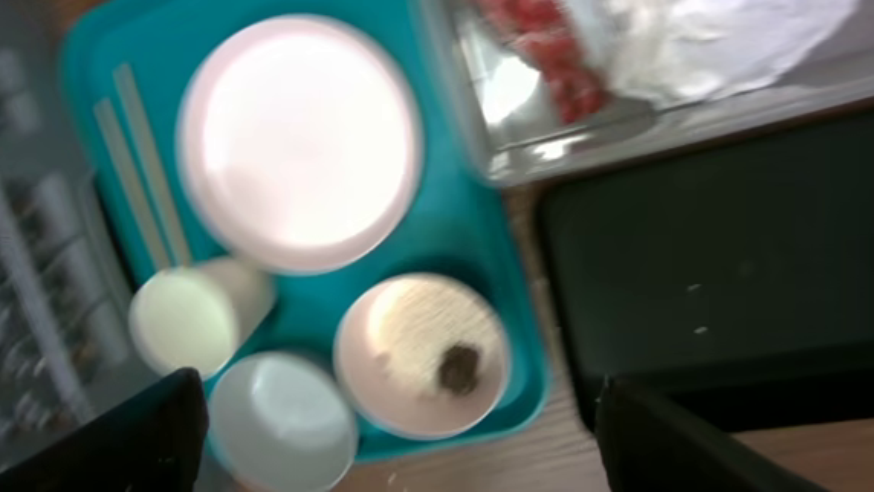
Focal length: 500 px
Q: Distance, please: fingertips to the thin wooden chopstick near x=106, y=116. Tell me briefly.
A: 415 millimeters, roughly.
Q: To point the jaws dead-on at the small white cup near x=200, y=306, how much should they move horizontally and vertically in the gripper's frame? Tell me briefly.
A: Move the gripper 133 millimeters left and 120 millimeters down.
